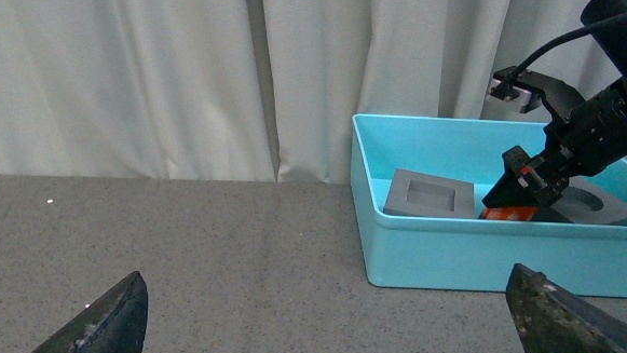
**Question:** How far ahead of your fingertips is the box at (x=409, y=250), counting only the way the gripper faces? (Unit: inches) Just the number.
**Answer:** 10.5

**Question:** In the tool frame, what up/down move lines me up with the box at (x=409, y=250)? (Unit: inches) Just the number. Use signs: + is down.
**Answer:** 7.4

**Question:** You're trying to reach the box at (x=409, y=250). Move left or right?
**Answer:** right

